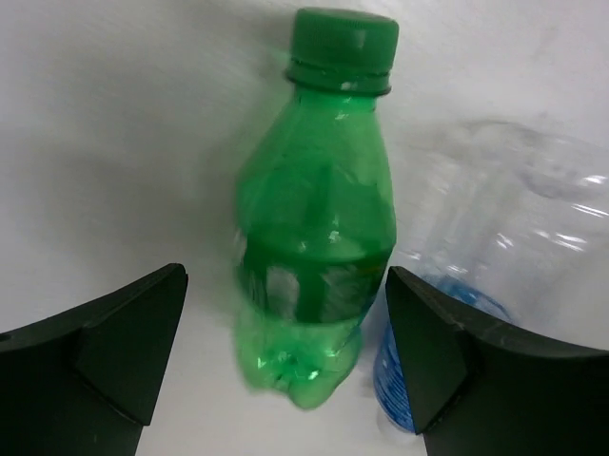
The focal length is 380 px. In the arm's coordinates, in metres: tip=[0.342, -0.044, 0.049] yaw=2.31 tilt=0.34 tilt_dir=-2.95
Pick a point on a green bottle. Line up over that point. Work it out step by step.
Green bottle: pixel (319, 237)
Spot straight below the gripper: (283, 273)
Error right in the picture: about 0.010 m
Error up in the picture: about 0.029 m
Picture right, in the arm's axes = (cos(yaw), sin(yaw)) = (cos(2.31), sin(2.31)) = (-0.674, 0.739)
Picture up, in the arm's axes = (-sin(yaw), cos(yaw)) = (-0.739, -0.674)
Move = error right * picture right + error up * picture up = 0.010 * (-0.674, 0.739) + 0.029 * (-0.739, -0.674) = (-0.028, -0.012) m
New position = tip + move = (0.342, -0.044) + (-0.028, -0.012) = (0.314, -0.056) m
Length of the move = sqrt((-0.028)^2 + (-0.012)^2) = 0.030 m
Lined up before the move (within 0.02 m)? 0.030 >= 0.02, so no
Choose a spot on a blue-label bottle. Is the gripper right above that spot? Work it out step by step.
Blue-label bottle: pixel (476, 247)
Spot straight below the gripper: (283, 273)
Error right in the picture: about 0.117 m
Error up in the picture: about -0.029 m (measured parallel to the ground, though from here the point appears above the landing spot)
Picture right, in the arm's axes = (cos(yaw), sin(yaw)) = (cos(2.31), sin(2.31)) = (-0.674, 0.739)
Picture up, in the arm's axes = (-sin(yaw), cos(yaw)) = (-0.739, -0.674)
Move = error right * picture right + error up * picture up = 0.117 * (-0.674, 0.739) + (-0.029) * (-0.739, -0.674) = (-0.057, 0.106) m
New position = tip + move = (0.342, -0.044) + (-0.057, 0.106) = (0.285, 0.062) m
Length of the move = sqrt((-0.057)^2 + 0.106^2) = 0.120 m
Lined up (within 0.02 m)? 0.120 >= 0.02, so no
